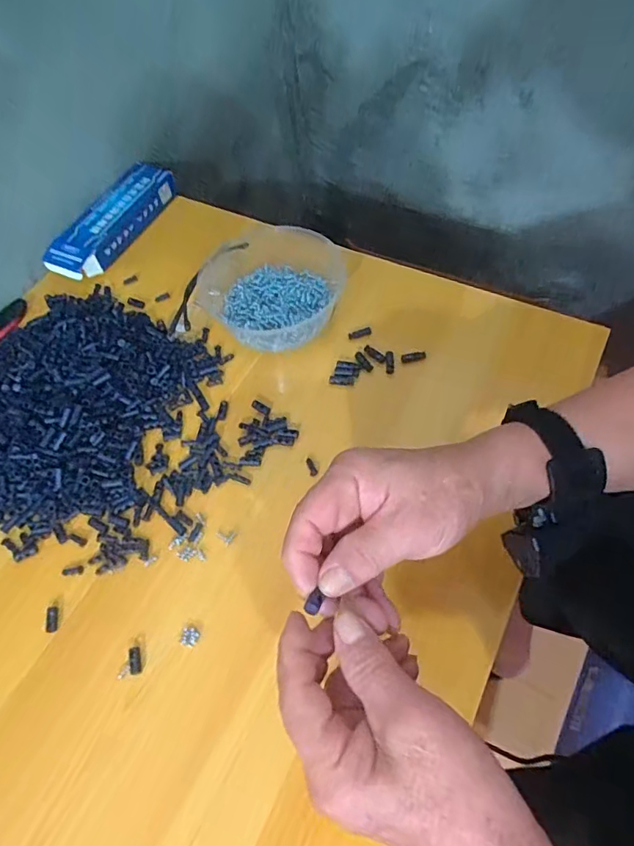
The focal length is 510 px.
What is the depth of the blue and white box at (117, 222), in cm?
58.8
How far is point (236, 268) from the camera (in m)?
0.499
